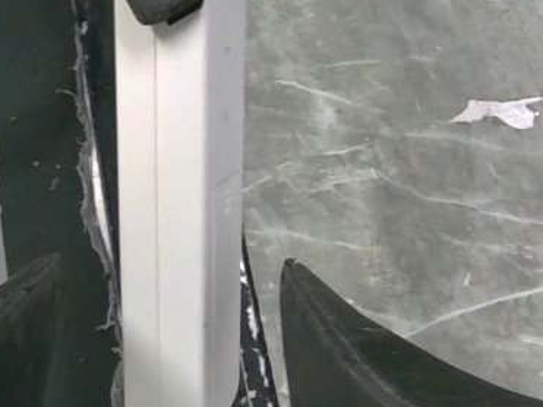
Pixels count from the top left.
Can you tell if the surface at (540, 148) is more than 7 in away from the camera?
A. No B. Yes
B.
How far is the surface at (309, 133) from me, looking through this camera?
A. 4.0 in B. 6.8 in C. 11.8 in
C.
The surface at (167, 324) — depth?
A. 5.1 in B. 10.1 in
A.
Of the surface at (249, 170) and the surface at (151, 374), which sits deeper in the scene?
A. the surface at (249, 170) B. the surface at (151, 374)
A.
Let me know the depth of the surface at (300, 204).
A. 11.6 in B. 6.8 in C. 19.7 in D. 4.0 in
A.
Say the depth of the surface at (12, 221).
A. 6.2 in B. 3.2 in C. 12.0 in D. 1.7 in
C.
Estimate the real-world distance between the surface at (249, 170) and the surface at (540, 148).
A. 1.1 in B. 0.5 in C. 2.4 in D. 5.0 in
D.
